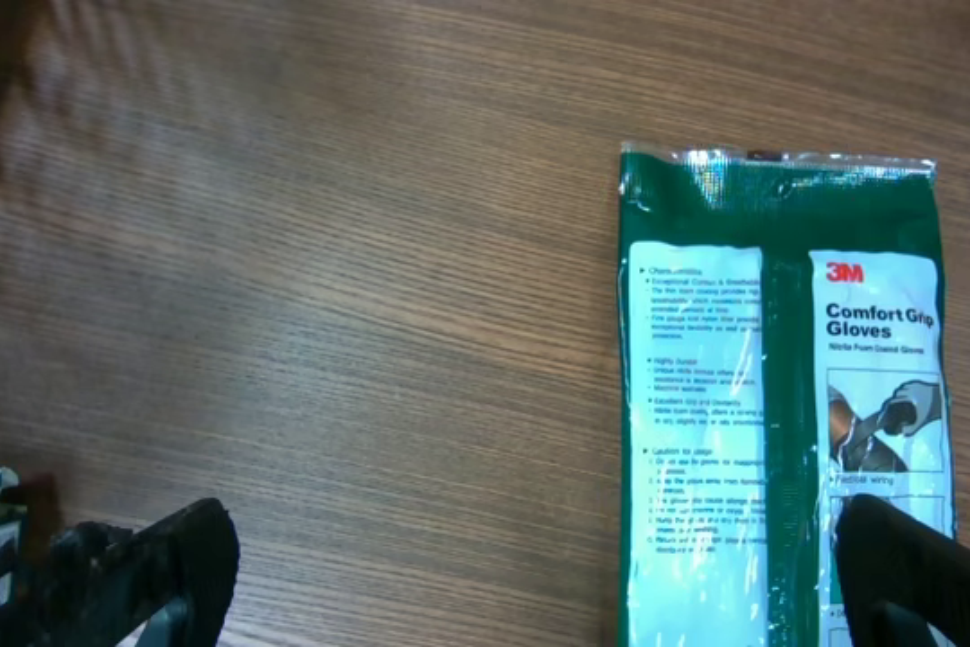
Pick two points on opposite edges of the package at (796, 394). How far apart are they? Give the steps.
Actual size ~ 12.8 cm
Edge pixels: (624, 395), (946, 394)
Apparent size = sqrt((946 - 624)**2 + (395 - 394)**2) = 322 px
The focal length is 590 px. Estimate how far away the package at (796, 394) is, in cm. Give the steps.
Depth = focal length * actual size / apparent size = 590 * 12.8 / 322 = 23.5 cm
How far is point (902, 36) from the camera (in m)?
0.26
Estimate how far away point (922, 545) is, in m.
0.08
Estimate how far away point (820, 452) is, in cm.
21.8
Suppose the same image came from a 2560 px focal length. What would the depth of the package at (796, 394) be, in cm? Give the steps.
Depth = focal length * actual size / apparent size = 2560 * 12.8 / 322 = 101.8 cm
